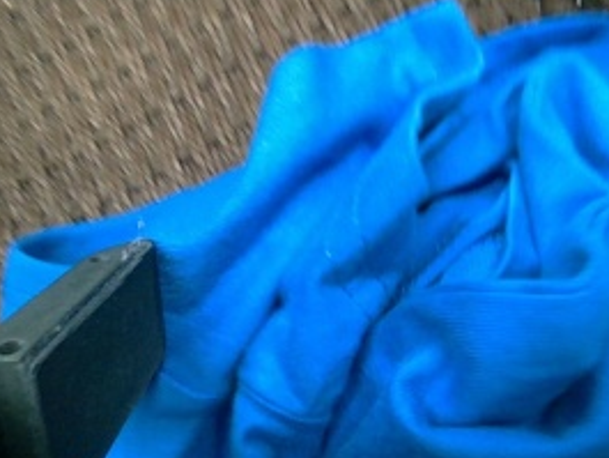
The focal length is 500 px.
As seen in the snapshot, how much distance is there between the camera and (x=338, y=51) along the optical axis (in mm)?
104

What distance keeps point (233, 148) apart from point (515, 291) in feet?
0.432

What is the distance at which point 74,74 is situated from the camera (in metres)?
0.206

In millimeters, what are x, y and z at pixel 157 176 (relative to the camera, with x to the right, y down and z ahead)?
(-53, -19, 186)

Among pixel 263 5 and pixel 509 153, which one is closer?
pixel 509 153

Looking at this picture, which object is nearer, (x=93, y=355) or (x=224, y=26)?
(x=93, y=355)

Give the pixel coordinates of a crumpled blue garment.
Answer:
(442,291)

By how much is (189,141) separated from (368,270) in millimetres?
124

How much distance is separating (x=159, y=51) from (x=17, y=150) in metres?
0.068

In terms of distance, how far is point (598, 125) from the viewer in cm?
8.8

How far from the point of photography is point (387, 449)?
0.232 feet

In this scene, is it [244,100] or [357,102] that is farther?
[244,100]

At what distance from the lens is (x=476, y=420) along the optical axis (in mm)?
69

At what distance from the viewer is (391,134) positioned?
0.290 feet

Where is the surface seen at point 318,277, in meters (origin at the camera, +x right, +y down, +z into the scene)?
(0.002, 0.008, 0.082)

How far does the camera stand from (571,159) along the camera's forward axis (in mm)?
83

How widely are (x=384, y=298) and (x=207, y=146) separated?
4.78 inches

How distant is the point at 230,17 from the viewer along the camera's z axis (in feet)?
0.659
